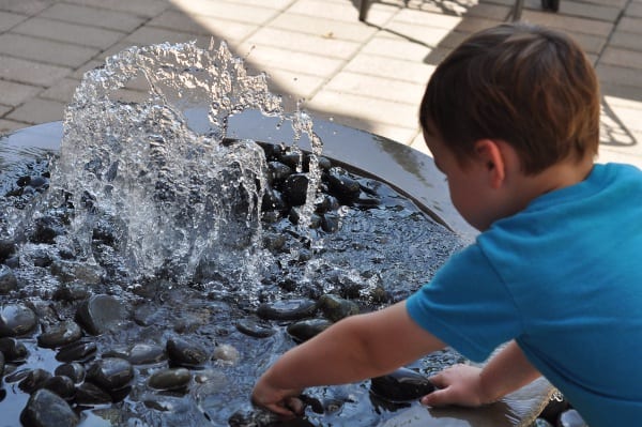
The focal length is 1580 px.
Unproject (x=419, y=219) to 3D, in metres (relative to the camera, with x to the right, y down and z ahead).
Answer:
(0.26, 0.02, 4.20)

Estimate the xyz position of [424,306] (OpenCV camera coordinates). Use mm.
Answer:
(163, 147, 2493)

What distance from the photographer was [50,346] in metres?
3.23

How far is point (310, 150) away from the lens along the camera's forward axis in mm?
4525

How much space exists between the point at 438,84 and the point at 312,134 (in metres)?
2.08

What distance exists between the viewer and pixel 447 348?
11.0ft

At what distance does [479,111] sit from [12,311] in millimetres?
1312

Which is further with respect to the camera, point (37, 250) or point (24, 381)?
point (37, 250)

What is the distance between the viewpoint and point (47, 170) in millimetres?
4347

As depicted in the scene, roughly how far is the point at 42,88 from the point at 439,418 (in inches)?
165

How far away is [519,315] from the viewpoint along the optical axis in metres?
2.41

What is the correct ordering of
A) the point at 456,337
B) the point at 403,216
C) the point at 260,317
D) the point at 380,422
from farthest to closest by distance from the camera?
the point at 403,216, the point at 260,317, the point at 380,422, the point at 456,337

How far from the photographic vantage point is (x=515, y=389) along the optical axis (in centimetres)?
296

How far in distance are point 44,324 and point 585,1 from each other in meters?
6.58

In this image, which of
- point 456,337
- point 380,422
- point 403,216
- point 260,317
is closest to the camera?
point 456,337

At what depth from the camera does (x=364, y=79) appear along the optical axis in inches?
291

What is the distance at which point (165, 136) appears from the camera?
14.3 feet

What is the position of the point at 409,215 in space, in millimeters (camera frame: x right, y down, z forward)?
(237, 6, 4244)

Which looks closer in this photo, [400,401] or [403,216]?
[400,401]

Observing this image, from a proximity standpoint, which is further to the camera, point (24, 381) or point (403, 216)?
point (403, 216)

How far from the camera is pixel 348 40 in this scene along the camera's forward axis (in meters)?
8.09

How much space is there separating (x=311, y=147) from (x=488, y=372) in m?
1.72

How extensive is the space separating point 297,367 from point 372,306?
3.10 ft
